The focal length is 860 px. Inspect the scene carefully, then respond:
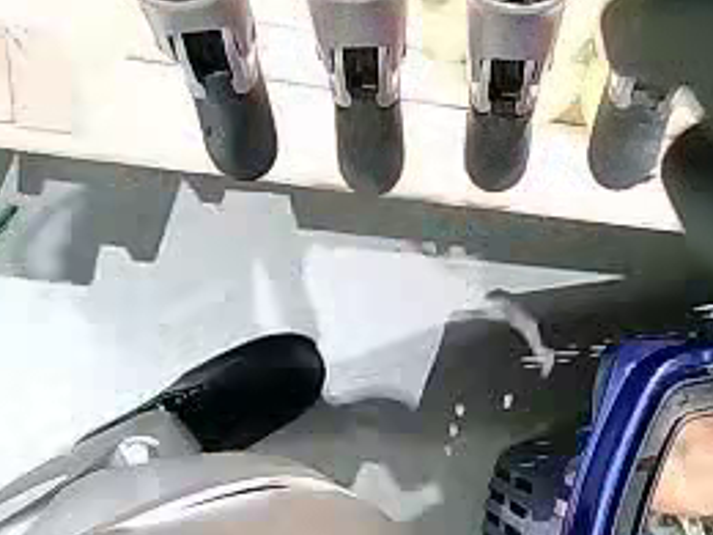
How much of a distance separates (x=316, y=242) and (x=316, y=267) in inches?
0.71

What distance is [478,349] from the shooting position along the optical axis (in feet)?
2.033

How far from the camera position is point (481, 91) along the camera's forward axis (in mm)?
161

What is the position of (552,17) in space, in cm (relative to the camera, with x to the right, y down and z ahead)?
(3.1, -3.9, 14.0)

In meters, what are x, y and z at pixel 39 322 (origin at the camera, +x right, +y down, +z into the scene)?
(-0.224, 0.042, 0.639)

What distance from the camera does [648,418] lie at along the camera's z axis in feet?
1.233

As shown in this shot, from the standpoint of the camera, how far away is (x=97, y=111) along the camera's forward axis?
0.303 metres

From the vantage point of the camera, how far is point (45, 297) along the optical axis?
0.636 m

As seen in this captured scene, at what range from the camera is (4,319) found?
64.6 centimetres

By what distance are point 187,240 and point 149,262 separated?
3.0 cm

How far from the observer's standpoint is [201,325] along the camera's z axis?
61.8 centimetres

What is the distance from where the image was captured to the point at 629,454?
1.218 ft

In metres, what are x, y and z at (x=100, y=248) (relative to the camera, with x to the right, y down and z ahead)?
(-0.175, -0.011, 0.620)

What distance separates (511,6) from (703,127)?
87mm

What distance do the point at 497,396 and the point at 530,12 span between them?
51.2 cm

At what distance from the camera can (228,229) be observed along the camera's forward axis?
61.6 centimetres
